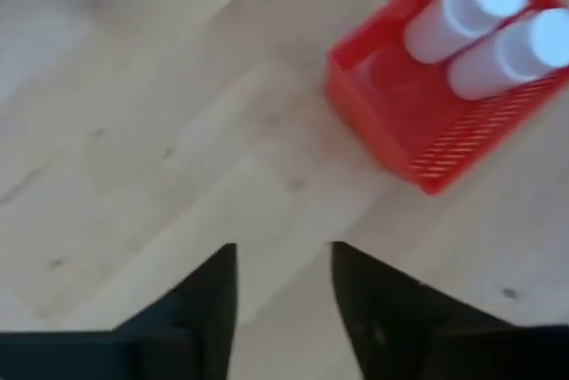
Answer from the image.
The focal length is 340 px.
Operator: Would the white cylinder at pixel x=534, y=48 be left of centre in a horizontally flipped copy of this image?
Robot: Yes
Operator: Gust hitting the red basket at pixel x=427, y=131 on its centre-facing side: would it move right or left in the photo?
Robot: Right
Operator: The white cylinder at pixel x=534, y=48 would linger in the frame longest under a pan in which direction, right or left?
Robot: Right
